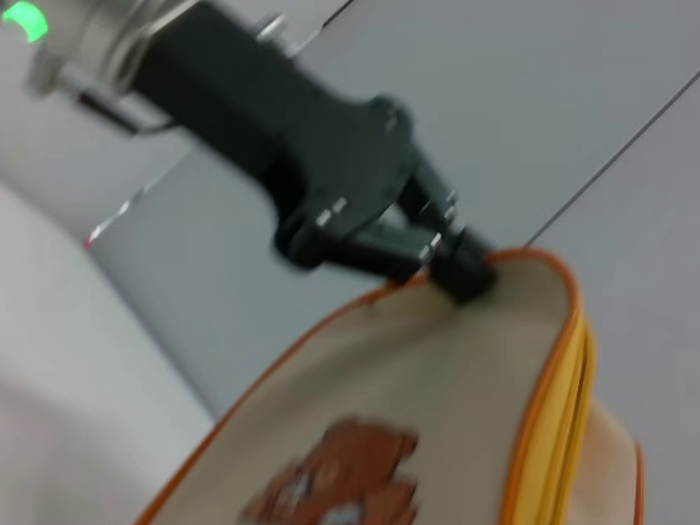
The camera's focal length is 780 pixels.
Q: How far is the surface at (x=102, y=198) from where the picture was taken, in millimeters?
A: 857 millimeters
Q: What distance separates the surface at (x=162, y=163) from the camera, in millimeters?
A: 876 millimeters
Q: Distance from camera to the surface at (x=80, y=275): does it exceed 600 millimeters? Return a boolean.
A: true
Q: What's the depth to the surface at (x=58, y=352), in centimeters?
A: 54.7 centimeters
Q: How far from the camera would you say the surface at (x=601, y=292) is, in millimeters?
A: 597 millimeters
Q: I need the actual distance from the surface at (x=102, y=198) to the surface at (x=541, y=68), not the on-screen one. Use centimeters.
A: 48.1 centimeters
